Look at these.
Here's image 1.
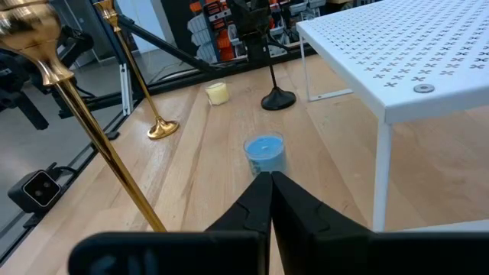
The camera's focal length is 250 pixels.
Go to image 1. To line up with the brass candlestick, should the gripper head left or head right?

left

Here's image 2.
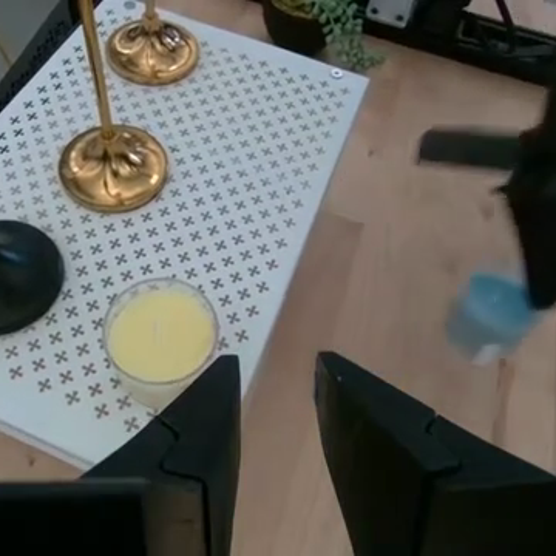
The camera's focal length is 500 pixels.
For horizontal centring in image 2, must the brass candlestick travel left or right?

right

